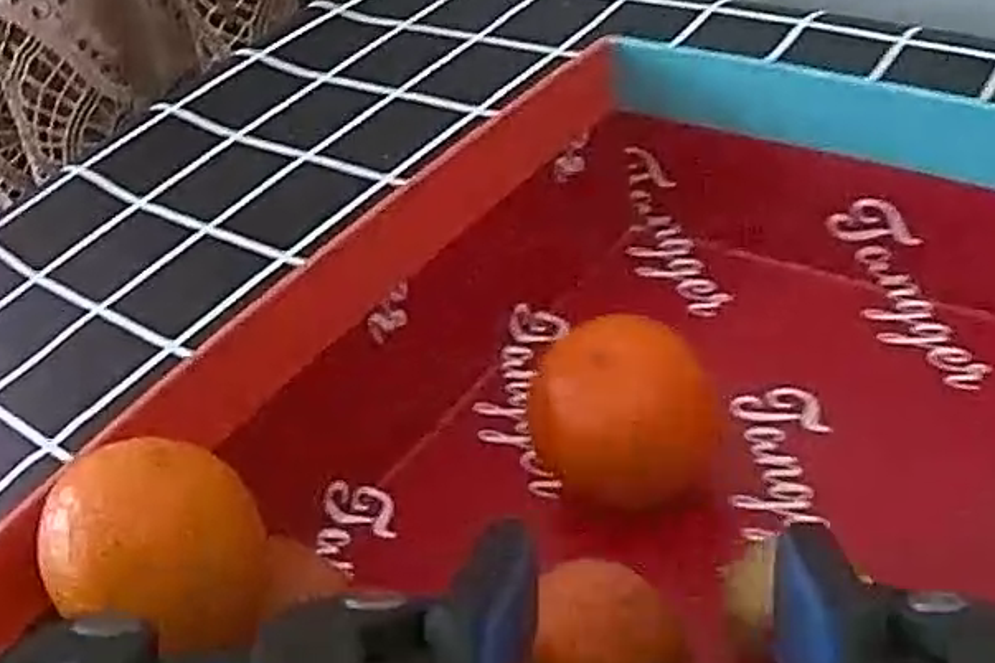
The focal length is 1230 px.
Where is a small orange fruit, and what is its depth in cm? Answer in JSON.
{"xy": [624, 414], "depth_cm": 23.5}
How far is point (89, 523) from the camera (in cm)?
18.0
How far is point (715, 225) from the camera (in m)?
0.326
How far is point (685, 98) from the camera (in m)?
0.310
